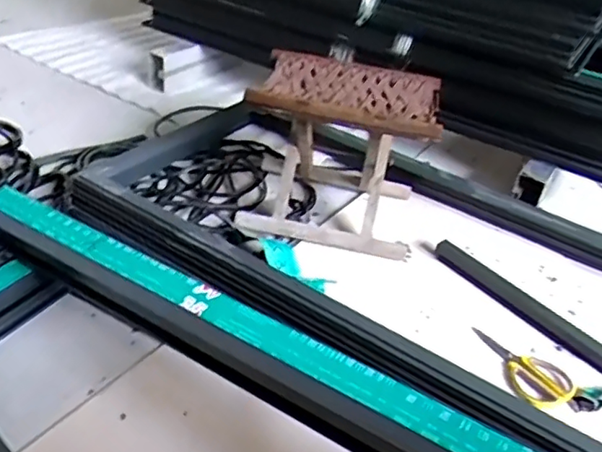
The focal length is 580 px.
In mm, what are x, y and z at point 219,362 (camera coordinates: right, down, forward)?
(-92, 154, 653)

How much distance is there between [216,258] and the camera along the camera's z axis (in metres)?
0.908

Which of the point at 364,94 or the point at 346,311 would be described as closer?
the point at 346,311

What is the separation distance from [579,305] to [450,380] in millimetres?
376

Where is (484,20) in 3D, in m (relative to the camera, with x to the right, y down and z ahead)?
(0.350, -0.391, 1.097)

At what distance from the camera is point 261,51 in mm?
1585

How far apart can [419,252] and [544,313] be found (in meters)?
0.245

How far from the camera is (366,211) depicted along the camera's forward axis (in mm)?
1095

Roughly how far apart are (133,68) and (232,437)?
4.049ft

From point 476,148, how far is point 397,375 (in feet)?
2.238

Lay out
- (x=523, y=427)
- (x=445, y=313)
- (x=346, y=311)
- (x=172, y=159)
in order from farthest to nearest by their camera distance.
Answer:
(x=172, y=159), (x=445, y=313), (x=346, y=311), (x=523, y=427)

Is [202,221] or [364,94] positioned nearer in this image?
[364,94]

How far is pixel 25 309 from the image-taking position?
0.860 metres

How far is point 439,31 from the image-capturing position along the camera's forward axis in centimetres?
120.1

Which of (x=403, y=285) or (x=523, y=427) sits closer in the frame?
(x=523, y=427)

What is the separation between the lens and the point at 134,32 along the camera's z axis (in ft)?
5.545

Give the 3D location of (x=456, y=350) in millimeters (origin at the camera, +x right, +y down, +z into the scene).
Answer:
(248, 198, 917)

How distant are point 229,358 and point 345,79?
23.53 inches

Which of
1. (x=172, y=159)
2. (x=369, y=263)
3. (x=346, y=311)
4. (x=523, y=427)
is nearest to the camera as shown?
(x=523, y=427)

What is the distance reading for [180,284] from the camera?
71.2 cm

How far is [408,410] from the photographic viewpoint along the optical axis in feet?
1.860

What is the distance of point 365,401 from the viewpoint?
0.580 metres

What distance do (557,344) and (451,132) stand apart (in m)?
0.550
